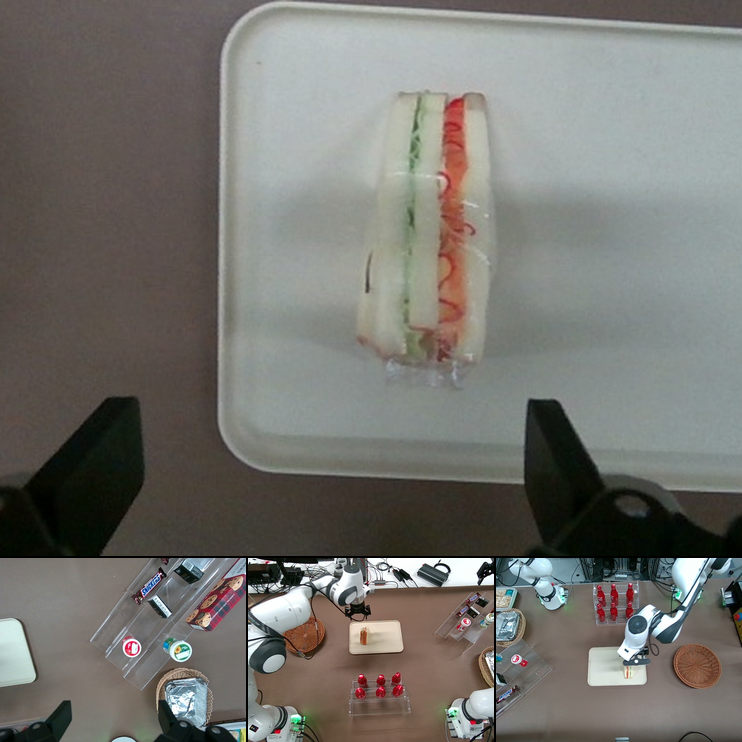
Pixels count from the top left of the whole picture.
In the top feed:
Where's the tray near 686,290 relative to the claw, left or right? right
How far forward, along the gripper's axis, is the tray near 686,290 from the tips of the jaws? That'd be 7.9 inches.
